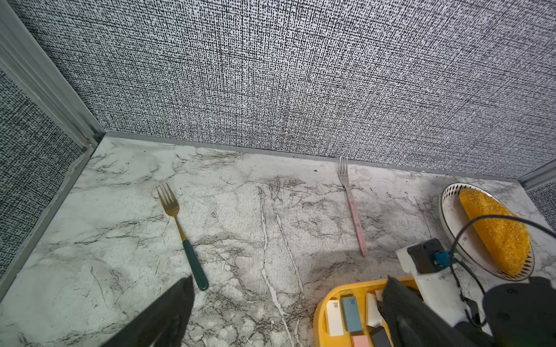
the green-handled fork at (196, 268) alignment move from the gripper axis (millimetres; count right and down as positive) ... -139, 171
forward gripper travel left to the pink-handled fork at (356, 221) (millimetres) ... 255
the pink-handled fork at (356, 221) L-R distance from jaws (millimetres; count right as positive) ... 150
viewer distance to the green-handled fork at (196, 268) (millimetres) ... 306
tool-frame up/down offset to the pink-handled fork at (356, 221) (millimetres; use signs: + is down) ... 171
